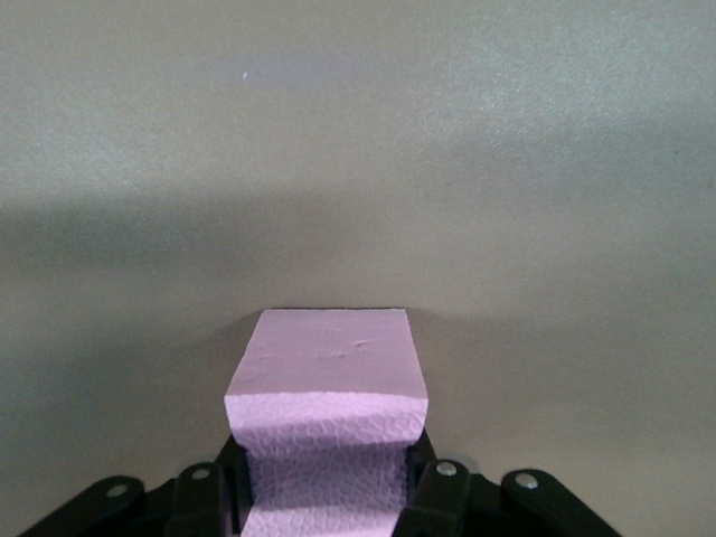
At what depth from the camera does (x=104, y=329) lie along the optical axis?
7.36 inches

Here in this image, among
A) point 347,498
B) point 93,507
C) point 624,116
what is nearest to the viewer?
point 93,507

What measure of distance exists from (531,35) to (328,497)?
173 mm

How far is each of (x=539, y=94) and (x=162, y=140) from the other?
0.479ft

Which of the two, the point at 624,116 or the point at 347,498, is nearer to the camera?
the point at 347,498

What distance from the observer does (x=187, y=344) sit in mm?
188

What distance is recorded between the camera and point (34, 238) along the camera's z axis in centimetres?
17.8

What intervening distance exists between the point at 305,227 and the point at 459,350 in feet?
0.28

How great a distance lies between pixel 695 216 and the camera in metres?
0.17

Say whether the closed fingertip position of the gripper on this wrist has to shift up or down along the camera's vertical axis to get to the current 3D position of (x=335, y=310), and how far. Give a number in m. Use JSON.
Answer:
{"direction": "up", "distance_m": 0.043}

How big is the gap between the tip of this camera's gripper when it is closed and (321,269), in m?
0.06

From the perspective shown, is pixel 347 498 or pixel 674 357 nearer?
pixel 347 498

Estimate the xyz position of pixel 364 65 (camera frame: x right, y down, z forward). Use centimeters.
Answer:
(0.1, -7.7, 16.1)

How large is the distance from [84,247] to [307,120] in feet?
0.35

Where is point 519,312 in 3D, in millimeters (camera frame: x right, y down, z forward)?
(67, 18, 183)

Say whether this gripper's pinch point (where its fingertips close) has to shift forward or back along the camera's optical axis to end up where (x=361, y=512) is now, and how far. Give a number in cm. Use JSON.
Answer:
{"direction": "back", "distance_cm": 3.5}

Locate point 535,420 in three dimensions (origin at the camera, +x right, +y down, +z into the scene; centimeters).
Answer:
(7.9, 6.8, 19.6)

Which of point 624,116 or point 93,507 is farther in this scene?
point 624,116

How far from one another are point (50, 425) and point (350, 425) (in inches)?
6.43

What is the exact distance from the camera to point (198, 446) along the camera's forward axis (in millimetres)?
201

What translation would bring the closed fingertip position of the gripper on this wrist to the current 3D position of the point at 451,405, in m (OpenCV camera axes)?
(0.052, 0.001, 0.030)

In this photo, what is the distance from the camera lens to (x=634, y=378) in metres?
0.19

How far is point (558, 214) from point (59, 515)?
0.601 ft

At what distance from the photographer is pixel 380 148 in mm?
168

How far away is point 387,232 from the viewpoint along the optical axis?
17.6 cm

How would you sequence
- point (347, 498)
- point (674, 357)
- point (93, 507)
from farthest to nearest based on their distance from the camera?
point (674, 357), point (347, 498), point (93, 507)

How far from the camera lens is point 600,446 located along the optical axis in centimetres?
19.9
